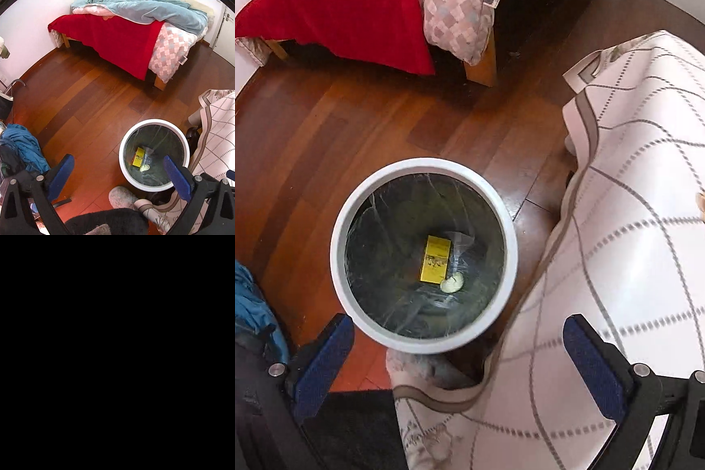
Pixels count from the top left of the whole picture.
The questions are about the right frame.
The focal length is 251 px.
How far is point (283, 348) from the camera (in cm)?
52.2
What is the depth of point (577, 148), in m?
0.30
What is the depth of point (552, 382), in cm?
11.3
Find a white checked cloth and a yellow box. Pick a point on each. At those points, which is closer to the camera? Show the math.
White checked cloth: pixel (643, 220), depth ≈ 11.2 cm
Yellow box: pixel (436, 260), depth ≈ 53.6 cm
Compare the depths: 11.2 < 53.6
Closer to the camera: white checked cloth
